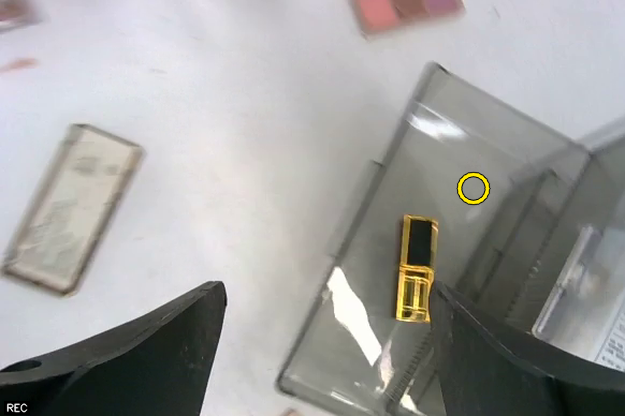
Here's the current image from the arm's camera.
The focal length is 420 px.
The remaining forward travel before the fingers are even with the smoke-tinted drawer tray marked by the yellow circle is 0.208 m.
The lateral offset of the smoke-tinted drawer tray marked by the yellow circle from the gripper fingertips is 0.125 m right.
